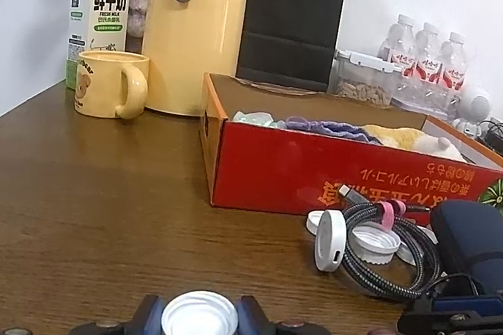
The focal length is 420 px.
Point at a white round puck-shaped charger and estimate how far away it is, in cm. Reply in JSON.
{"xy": [331, 241], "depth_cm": 25.0}
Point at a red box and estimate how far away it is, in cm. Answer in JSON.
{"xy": [317, 179], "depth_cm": 32.2}
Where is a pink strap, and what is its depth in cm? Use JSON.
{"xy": [388, 216], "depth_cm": 29.3}
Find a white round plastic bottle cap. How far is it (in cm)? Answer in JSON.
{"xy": [200, 326], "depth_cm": 13.8}
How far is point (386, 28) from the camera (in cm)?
73.1
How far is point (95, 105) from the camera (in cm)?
51.3
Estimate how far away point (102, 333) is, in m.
0.101
